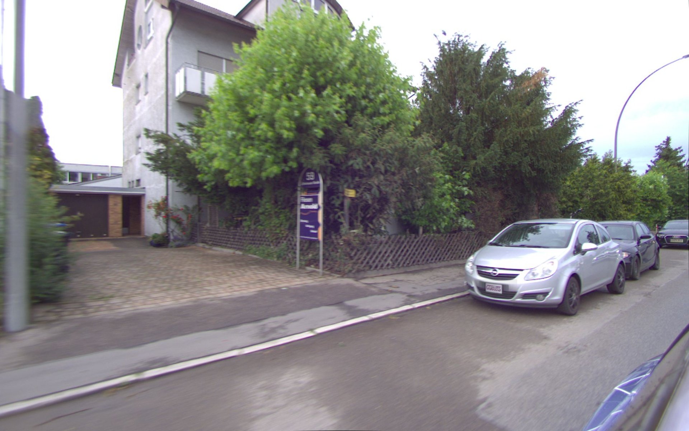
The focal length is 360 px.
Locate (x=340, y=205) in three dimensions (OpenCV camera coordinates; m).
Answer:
(0.01, -0.13, 8.47)

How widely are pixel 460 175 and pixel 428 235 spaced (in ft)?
8.22

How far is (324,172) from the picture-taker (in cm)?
796

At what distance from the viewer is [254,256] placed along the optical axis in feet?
34.4

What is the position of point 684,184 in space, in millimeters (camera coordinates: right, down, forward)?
(36017, -2759, 37239)

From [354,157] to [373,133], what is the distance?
700mm

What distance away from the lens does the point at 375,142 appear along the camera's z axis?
8.00 m

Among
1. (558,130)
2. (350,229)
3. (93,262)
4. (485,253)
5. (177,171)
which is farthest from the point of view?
(177,171)

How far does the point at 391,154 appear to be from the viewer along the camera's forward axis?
798 cm

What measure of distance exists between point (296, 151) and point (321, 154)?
0.61 m

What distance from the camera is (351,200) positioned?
7959mm

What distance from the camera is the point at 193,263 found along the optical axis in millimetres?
9429

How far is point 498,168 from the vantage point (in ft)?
37.2

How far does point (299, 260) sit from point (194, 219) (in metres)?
8.22

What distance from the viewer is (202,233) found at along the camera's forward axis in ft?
48.6

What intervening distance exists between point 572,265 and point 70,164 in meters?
81.2

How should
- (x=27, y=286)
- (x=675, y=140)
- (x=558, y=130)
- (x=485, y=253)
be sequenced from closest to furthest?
1. (x=27, y=286)
2. (x=485, y=253)
3. (x=558, y=130)
4. (x=675, y=140)

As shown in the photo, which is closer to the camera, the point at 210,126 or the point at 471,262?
the point at 471,262

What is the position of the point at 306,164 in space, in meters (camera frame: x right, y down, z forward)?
(-0.75, -1.01, 7.97)

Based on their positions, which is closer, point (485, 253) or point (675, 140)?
point (485, 253)

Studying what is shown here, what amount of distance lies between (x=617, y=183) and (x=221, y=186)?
21.6 metres

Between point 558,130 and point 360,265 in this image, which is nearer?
point 360,265

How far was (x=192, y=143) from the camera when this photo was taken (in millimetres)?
14068
